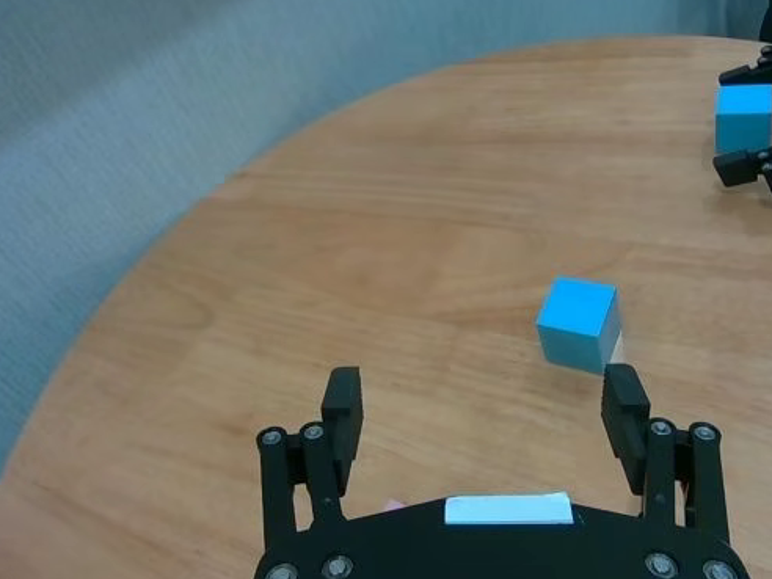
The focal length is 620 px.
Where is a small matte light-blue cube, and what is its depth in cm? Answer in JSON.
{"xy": [578, 319], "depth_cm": 28.0}
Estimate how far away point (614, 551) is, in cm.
9.9
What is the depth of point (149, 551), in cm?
28.6
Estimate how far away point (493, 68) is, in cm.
53.5
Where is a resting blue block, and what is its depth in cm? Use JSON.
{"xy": [744, 107], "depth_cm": 35.7}
